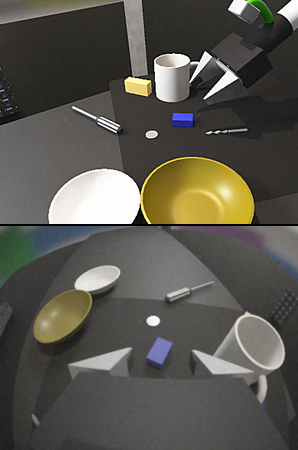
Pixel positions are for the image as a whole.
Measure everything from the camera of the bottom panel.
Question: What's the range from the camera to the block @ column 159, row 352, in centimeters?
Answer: Roughly 19.4 cm from the viewpoint.

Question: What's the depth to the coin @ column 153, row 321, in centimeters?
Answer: 24.7 cm or so.

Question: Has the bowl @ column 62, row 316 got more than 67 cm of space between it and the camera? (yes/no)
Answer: no

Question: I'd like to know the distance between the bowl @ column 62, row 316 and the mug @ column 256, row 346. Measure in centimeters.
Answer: Close to 37.8 cm.

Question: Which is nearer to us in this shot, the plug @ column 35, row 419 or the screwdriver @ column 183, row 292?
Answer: The plug is closer to the camera.

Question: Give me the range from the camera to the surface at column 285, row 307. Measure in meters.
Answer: Maybe 0.931 m.

